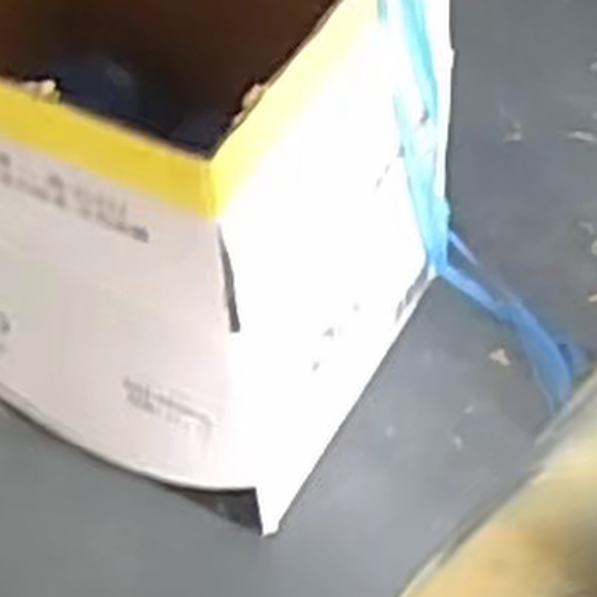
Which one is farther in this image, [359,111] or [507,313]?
[507,313]

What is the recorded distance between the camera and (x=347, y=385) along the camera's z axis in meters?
0.965

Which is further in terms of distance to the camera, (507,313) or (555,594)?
(507,313)

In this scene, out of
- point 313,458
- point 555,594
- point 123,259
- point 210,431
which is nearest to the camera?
point 555,594

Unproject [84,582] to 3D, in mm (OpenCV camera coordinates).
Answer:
(-146, 193, 912)

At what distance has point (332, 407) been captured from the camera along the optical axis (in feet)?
3.139

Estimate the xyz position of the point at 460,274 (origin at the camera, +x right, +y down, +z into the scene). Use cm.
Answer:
(12.4, -1.8, 104.1)

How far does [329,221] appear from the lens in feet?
2.711

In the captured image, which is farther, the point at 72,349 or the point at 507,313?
the point at 507,313

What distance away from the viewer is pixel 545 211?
3.612ft

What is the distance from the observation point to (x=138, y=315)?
0.802 m

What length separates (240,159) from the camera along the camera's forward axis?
0.694 metres

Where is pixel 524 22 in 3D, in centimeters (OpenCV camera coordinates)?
(21.5, -26.2, 129.9)

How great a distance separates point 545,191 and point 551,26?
25.0 cm

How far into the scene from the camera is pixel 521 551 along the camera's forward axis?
38.9cm

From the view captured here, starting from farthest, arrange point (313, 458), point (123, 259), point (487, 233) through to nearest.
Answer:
point (487, 233) > point (313, 458) > point (123, 259)

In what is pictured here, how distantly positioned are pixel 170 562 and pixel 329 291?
8.58 inches

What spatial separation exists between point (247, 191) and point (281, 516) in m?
0.302

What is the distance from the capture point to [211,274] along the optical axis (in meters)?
0.725

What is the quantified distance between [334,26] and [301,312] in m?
0.198

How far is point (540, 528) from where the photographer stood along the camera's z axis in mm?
392

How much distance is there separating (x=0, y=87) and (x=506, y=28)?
2.281ft

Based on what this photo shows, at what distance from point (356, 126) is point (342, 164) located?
0.023 meters
